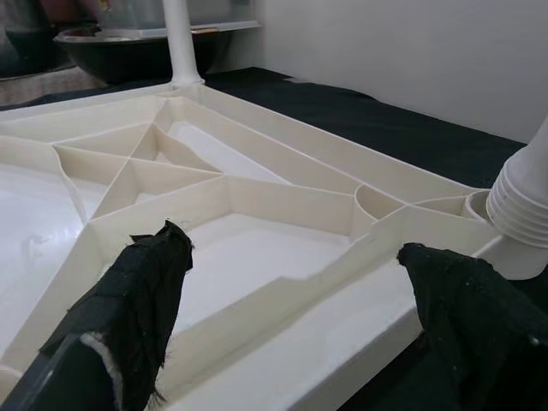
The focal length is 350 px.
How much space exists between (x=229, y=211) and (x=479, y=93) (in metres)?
0.349

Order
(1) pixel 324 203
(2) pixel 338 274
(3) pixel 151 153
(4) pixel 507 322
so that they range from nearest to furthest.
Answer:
(4) pixel 507 322, (2) pixel 338 274, (1) pixel 324 203, (3) pixel 151 153

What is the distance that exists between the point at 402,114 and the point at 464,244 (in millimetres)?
309

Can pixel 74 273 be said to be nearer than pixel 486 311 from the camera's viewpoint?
No

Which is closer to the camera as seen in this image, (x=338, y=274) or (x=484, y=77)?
(x=338, y=274)

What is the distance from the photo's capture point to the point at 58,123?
380 mm

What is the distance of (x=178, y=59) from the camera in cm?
46.6

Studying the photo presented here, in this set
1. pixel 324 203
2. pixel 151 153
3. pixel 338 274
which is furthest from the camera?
pixel 151 153

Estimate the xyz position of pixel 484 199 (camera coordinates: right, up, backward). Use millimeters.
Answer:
(126, 4, -204)

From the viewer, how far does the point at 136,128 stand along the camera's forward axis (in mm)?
344

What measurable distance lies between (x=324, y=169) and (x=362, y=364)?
0.157 metres

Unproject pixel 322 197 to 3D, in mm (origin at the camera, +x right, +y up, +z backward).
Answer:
(32, 6, -223)

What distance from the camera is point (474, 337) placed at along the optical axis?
0.069m

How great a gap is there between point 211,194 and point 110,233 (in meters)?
0.069

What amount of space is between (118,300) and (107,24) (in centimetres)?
70.8

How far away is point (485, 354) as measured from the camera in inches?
2.58

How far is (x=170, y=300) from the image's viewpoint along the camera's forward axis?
0.283 feet

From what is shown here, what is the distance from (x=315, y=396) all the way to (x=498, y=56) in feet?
1.400

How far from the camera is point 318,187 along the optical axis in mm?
263

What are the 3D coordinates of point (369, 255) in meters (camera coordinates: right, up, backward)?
(0.052, -0.027, -0.187)

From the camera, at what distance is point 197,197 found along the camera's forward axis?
0.235 metres

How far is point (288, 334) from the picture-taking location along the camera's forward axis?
0.158 meters

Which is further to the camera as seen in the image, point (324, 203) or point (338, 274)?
point (324, 203)
